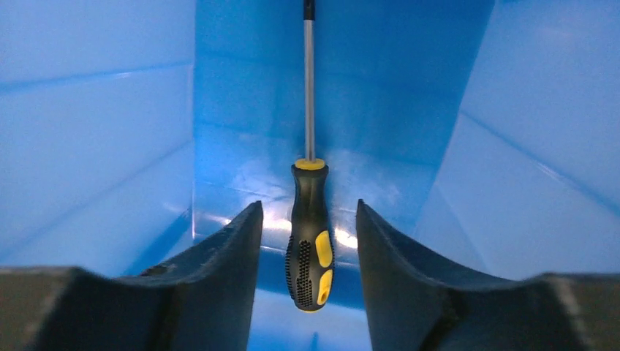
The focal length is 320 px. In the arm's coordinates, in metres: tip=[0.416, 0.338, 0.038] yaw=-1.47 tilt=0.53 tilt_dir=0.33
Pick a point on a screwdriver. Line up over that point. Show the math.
Screwdriver: at (310, 234)
Where the gripper would land: (310, 207)
Error right in the image ≈ 0.001 m
Error up in the image ≈ -0.013 m
Image right, in the arm's axes = (cos(yaw), sin(yaw)) = (cos(-1.47), sin(-1.47)) = (0.101, -0.995)
Image up, in the arm's axes = (-sin(yaw), cos(yaw)) = (0.995, 0.101)
Move = error right × image right + error up × image up = 0.001 × (0.101, -0.995) + (-0.013) × (0.995, 0.101) = (-0.013, -0.002) m
Goal = tip + move = (0.416, 0.338) + (-0.013, -0.002) = (0.403, 0.336) m
Length of the move = √((-0.013)² + (-0.002)²) = 0.013 m
Lined up before the move (within 0.02 m)? 0.013 < 0.02, so yes
